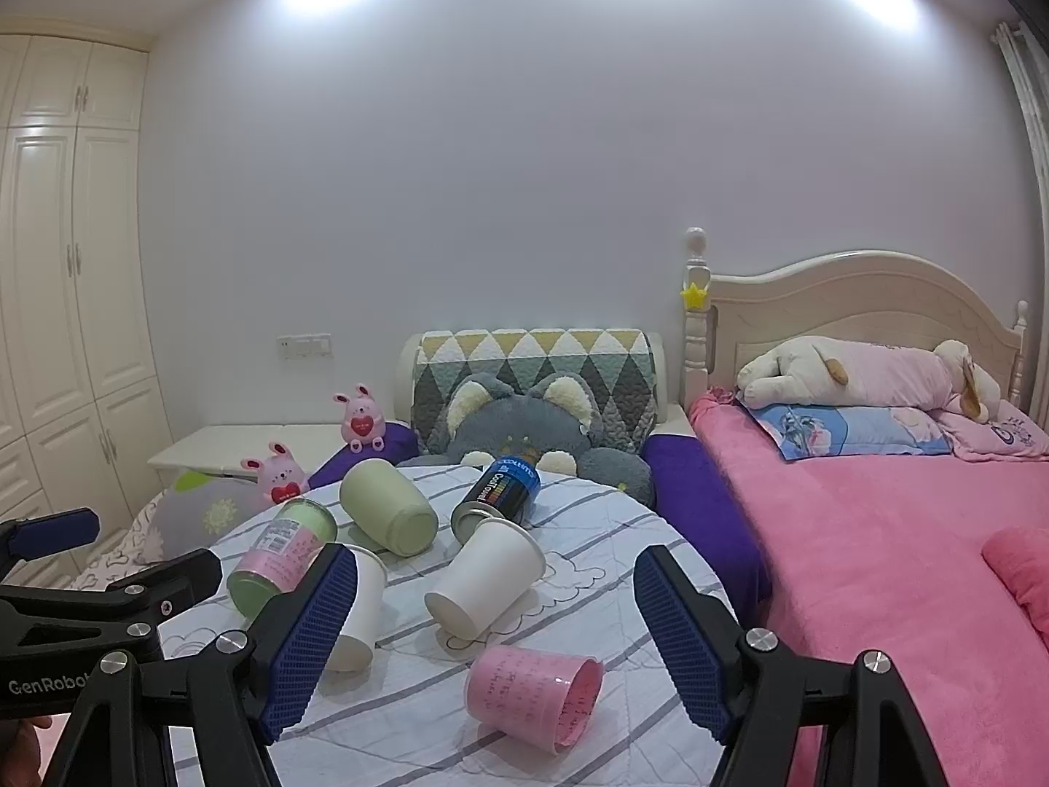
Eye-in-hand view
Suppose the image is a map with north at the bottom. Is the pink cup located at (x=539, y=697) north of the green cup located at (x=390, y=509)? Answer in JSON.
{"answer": "yes"}
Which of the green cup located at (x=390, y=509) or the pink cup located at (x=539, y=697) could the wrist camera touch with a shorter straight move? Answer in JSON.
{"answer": "the pink cup"}
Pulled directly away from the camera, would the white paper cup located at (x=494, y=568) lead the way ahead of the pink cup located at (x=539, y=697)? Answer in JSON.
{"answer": "yes"}
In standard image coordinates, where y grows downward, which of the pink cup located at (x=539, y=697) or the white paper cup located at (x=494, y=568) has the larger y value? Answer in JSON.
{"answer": "the pink cup"}
